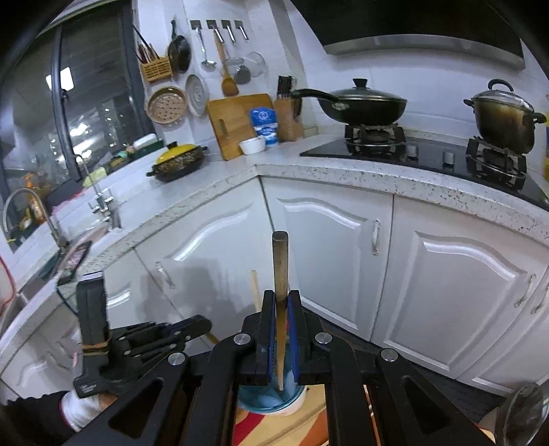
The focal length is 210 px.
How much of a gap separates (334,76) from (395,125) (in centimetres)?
49.9

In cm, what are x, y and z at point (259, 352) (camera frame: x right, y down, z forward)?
(-0.6, 4.1, 7.1)

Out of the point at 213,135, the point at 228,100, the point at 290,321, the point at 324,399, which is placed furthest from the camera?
the point at 213,135

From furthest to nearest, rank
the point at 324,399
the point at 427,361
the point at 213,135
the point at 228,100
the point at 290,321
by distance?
the point at 213,135
the point at 228,100
the point at 427,361
the point at 324,399
the point at 290,321

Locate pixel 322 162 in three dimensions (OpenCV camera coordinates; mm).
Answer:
(119, -213, 515)

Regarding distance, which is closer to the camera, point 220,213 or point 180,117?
point 220,213

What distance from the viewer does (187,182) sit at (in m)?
0.70

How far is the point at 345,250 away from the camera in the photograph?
0.62m

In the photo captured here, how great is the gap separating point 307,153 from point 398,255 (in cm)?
38.8

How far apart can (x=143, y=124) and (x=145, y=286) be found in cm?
95.8

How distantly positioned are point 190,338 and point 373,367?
0.20 m

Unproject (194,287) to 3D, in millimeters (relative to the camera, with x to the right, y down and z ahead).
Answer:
(-270, 144, 646)

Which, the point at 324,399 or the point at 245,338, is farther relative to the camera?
the point at 324,399

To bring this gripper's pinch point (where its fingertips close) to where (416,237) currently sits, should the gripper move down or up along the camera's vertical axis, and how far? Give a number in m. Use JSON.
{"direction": "up", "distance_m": 0.051}

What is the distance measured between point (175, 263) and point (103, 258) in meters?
0.22

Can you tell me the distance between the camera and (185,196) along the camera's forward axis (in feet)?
1.76

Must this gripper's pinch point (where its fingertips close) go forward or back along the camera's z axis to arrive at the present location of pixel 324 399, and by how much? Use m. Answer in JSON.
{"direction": "forward", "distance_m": 0.160}

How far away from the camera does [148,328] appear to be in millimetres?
207

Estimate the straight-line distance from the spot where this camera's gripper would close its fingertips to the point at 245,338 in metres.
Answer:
0.05

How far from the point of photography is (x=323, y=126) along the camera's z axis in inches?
39.08

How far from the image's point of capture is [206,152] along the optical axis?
951 millimetres

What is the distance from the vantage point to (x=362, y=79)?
1.676 feet

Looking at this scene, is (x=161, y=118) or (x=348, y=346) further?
(x=161, y=118)

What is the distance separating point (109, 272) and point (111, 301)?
95 mm

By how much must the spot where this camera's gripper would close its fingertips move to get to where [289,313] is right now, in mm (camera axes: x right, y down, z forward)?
(5, -1, -27)

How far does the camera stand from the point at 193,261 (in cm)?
62.1

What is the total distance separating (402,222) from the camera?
1.388 ft
